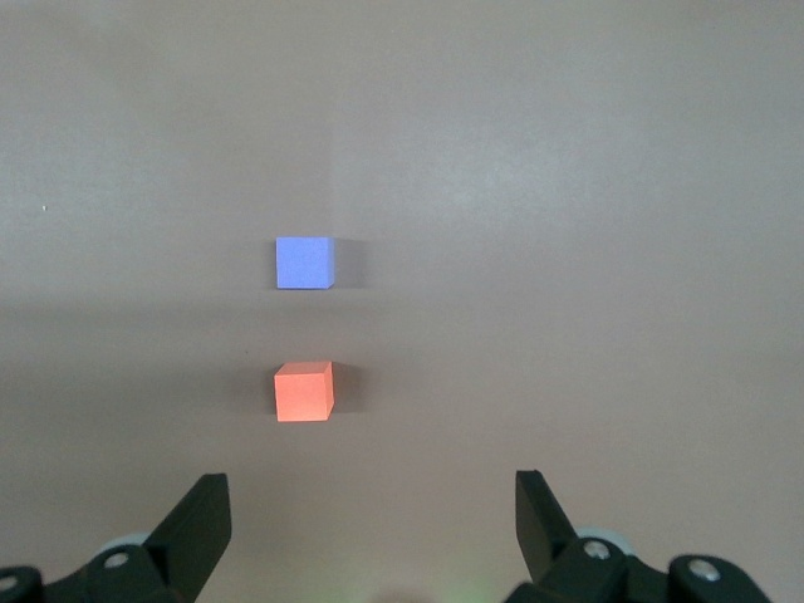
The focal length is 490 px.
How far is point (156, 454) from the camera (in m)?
0.674
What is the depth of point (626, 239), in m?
0.627
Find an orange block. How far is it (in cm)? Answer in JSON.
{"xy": [305, 396], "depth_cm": 60.1}
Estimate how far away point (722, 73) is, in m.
0.594
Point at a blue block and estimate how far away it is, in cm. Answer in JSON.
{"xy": [305, 258], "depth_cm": 57.1}
